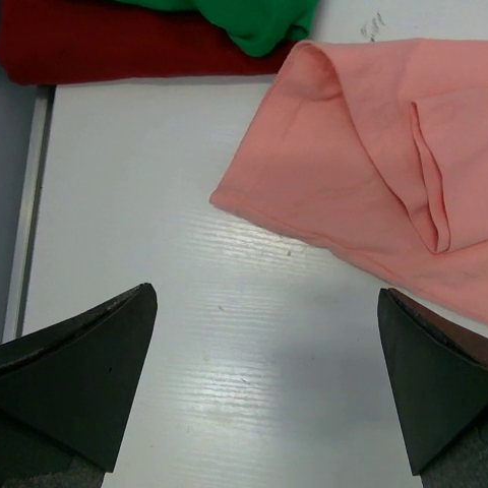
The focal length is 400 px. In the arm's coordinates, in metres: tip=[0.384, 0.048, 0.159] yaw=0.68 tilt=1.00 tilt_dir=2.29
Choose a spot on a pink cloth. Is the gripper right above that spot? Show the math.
Pink cloth: at (443, 163)
Where the gripper would land: (283, 293)
Gap right in the image ≈ 0.118 m
Gap up in the image ≈ 0.098 m
Image right, in the arm's axes = (cos(yaw), sin(yaw)) = (cos(0.68), sin(0.68)) = (0.778, 0.629)
Image up, in the arm's axes = (-sin(yaw), cos(yaw)) = (-0.629, 0.778)
Move = gap right × image right + gap up × image up = 0.118 × (0.778, 0.629) + 0.098 × (-0.629, 0.778) = (0.030, 0.150) m
Target = tip + move = (0.384, 0.048) + (0.030, 0.150) = (0.414, 0.198) m
Distance to move = √(0.030² + 0.150²) = 0.153 m
Lined up (within 0.02 m)? 0.153 ≥ 0.02, so no
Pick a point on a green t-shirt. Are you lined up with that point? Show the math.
Green t-shirt: at (256, 24)
Where the gripper would land: (283, 293)
Gap right in the image ≈ -0.018 m
Gap up in the image ≈ 0.173 m
Image right, in the arm's axes = (cos(yaw), sin(yaw)) = (cos(0.68), sin(0.68)) = (0.778, 0.629)
Image up, in the arm's axes = (-sin(yaw), cos(yaw)) = (-0.629, 0.778)
Move = gap right × image right + gap up × image up = -0.018 × (0.778, 0.629) + 0.173 × (-0.629, 0.778) = (-0.123, 0.123) m
Target = tip + move = (0.384, 0.048) + (-0.123, 0.123) = (0.261, 0.171) m
Distance to move = √((-0.123)² + 0.123²) = 0.174 m
Lined up (within 0.02 m)? 0.174 ≥ 0.02, so no
